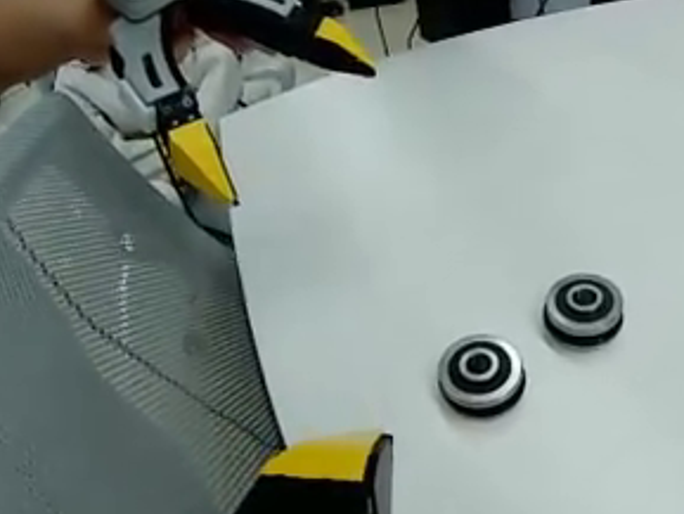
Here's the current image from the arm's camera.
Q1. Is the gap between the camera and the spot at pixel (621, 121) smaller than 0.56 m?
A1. Yes.

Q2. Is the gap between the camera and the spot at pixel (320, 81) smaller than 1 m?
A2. Yes.

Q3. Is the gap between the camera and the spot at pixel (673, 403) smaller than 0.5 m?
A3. Yes.

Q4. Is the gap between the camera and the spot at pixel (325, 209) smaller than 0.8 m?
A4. Yes.

